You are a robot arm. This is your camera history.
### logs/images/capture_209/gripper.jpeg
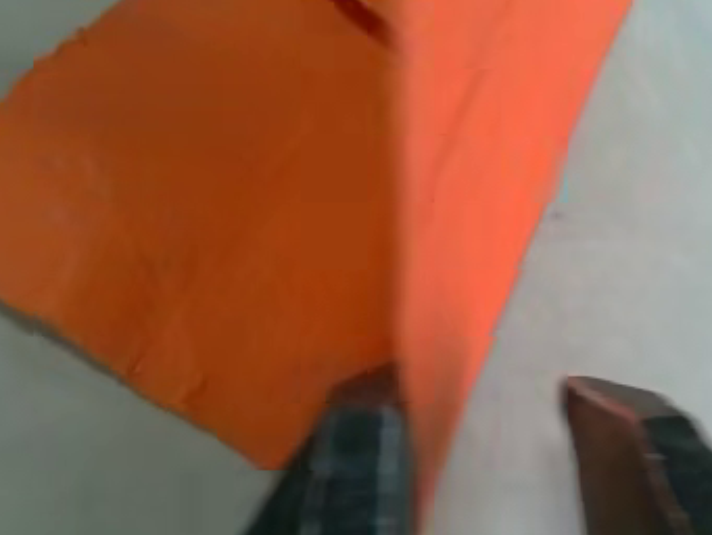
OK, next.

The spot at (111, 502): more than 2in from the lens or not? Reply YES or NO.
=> YES
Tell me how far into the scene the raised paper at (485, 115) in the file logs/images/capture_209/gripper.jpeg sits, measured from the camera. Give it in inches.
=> ~5.1in
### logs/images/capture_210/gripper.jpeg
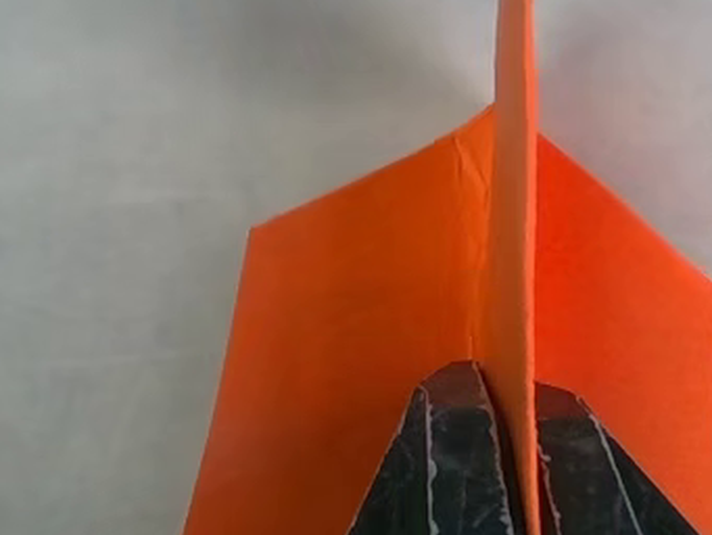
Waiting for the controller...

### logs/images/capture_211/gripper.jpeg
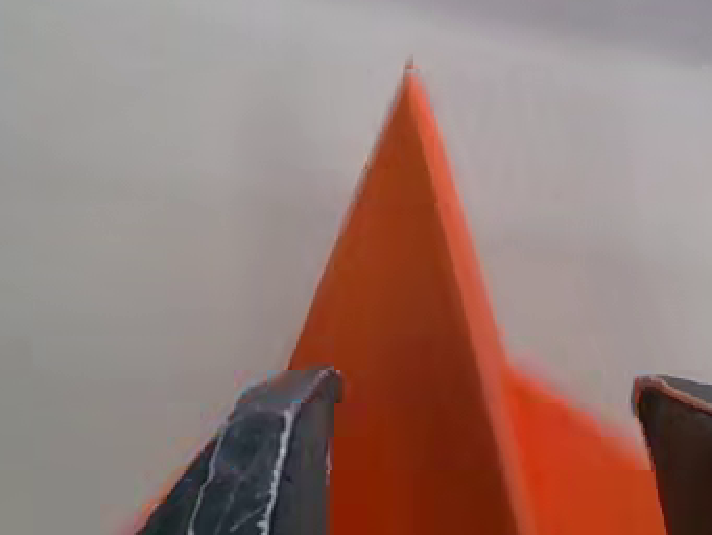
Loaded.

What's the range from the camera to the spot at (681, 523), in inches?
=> ~3.3in
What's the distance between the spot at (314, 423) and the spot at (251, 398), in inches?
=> ~0.3in
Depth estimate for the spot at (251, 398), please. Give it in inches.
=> ~3.4in
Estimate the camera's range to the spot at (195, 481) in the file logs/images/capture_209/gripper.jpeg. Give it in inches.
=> ~4.0in
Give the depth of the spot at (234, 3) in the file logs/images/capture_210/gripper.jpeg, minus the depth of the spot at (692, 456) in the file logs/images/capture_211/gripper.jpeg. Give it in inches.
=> 3.0in
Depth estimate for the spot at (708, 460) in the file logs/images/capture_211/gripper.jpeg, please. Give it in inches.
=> ~3.0in
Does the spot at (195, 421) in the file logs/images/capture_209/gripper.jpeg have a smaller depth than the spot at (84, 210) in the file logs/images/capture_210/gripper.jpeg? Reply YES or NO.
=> YES
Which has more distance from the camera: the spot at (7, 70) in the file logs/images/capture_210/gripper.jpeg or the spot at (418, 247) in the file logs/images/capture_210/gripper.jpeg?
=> the spot at (7, 70) in the file logs/images/capture_210/gripper.jpeg
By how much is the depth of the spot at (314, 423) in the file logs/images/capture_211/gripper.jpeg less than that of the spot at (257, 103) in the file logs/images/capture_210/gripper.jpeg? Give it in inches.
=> 2.5in
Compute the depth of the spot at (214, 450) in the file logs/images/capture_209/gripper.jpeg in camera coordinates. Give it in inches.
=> ~4.0in
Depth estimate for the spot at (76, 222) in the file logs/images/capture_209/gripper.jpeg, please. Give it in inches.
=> ~4.3in
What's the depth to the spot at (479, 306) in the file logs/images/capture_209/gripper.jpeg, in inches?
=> ~4.7in
